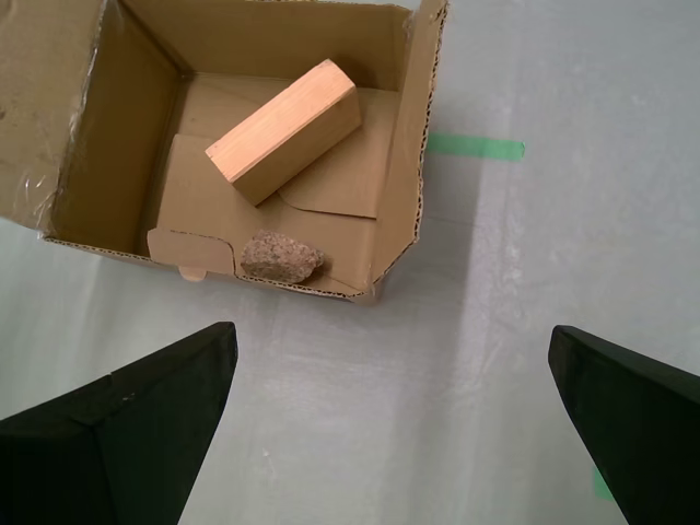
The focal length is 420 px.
**Question:** What's the camera depth reading for the wooden block at pixel <286, 131> (metres)? Number only.
**Answer:** 0.331

**Question:** How far away from the viewer does the rock at pixel <281, 257> sit (metres)? Number only.
**Answer:** 0.352

**Question:** What is the distance between the rock at pixel <281, 257> and the wooden block at pixel <286, 131>, measured point to point (metres)? Number only.
**Answer:** 0.100

